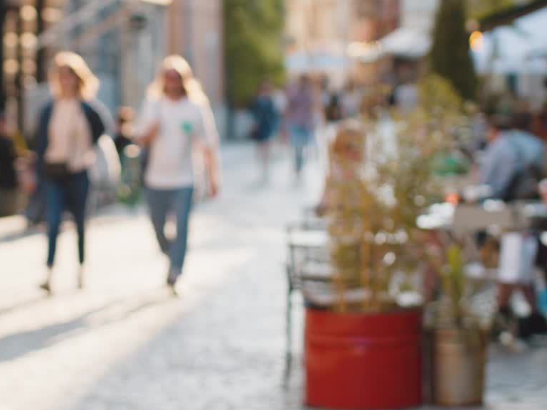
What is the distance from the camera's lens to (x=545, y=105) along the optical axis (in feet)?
102

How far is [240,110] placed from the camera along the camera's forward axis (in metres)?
53.2

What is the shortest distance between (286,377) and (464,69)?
1077 inches

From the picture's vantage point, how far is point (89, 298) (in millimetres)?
13209

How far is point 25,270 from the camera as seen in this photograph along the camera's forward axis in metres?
15.2

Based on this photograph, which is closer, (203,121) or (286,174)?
(203,121)

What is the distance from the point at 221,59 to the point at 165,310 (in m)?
39.4

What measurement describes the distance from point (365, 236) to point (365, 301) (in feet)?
1.06

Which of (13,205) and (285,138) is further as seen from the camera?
(285,138)

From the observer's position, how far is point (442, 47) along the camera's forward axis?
36.9 meters

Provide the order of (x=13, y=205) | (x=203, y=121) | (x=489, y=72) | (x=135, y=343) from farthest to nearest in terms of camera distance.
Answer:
(x=489, y=72) > (x=13, y=205) > (x=203, y=121) > (x=135, y=343)

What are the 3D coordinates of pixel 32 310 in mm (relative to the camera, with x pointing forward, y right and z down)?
(12517, -1680, 734)

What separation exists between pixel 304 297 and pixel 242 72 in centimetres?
4375

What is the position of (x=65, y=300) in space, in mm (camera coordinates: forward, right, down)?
(13124, -1521, 696)

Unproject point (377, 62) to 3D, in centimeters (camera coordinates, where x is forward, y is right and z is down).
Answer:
(2795, 161, -220)

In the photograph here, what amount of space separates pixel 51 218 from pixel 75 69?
112 cm

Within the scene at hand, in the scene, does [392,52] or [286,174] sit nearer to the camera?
[286,174]

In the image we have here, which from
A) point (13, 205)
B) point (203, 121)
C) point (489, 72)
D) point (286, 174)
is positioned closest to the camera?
point (203, 121)

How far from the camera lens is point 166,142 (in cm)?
1325

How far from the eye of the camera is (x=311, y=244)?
413 inches

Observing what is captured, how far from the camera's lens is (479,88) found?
3478 centimetres

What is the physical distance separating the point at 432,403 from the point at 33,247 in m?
9.00

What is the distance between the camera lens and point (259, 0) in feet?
177
